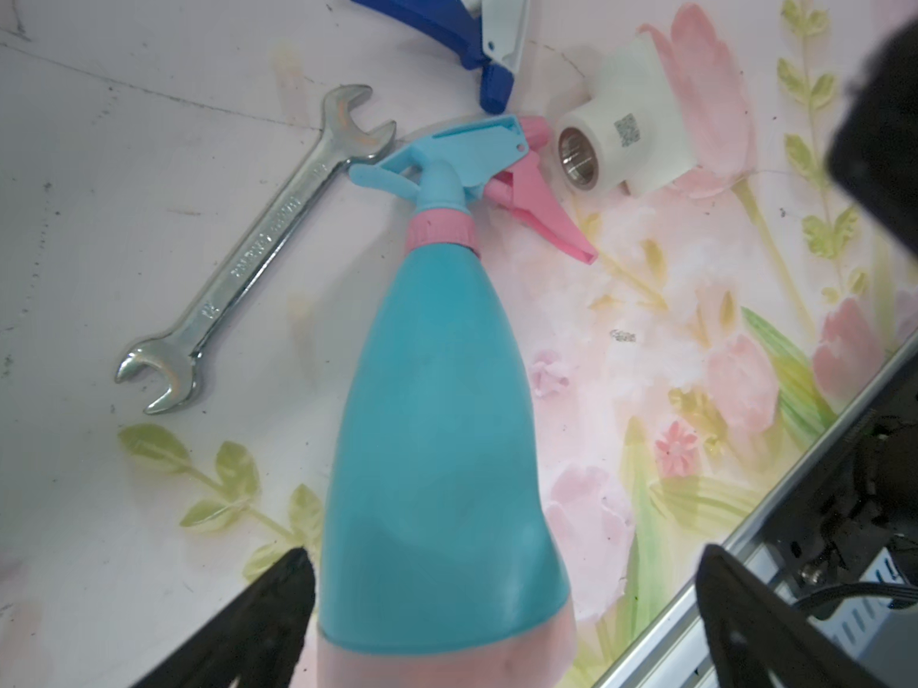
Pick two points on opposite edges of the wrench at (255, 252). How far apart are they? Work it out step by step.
True size ≈ 12.3 cm
Opposite edges: (161, 374), (355, 125)
Apparent size = √((355 - 161)² + (374 - 125)²) = 316 px
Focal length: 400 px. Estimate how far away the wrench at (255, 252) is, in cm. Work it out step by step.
Depth = focal length × true size / apparent size = 400 × 12.3 / 316 = 15.6 cm
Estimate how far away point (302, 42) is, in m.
0.170
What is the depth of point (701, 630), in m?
0.233
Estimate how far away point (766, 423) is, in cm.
24.7
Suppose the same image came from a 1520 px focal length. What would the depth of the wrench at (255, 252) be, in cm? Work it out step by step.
Depth = focal length × true size / apparent size = 1520 × 12.3 / 316 = 59.2 cm
